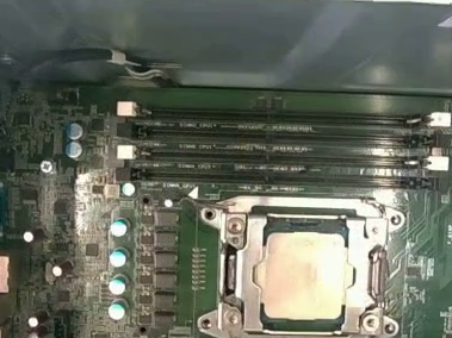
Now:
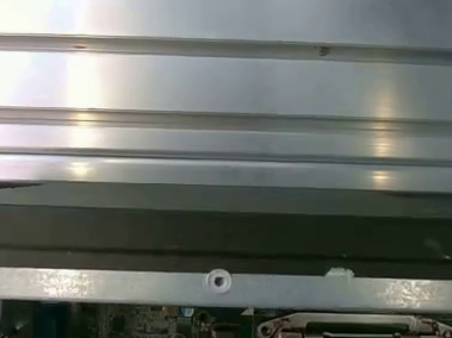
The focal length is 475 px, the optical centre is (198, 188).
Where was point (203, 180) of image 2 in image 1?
hidden
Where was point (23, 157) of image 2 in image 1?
out of view
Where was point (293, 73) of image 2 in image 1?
out of view
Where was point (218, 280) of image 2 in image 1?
out of view
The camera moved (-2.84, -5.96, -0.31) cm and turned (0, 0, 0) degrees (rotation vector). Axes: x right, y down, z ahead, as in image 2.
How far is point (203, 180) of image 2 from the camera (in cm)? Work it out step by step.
In image 1: hidden, so can't triangulate
Depth ≈ 26.6 cm
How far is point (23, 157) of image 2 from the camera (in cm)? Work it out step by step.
In image 1: out of view, so can't triangulate
Depth ≈ 26.2 cm
